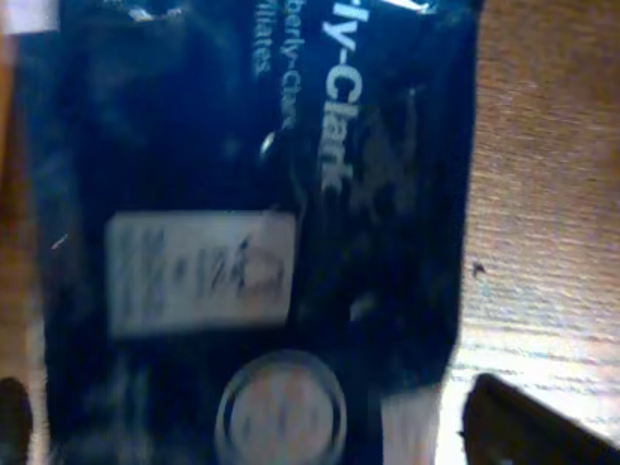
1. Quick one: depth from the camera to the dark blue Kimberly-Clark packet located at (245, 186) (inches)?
2.4 in
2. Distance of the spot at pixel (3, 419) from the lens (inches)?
2.9 in
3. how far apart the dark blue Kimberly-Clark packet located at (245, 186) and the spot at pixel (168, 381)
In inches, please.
1.1 in
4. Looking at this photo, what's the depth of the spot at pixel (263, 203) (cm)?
6.2 cm
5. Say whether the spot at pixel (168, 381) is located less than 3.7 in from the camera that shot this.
Yes
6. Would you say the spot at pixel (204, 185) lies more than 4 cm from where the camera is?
Yes
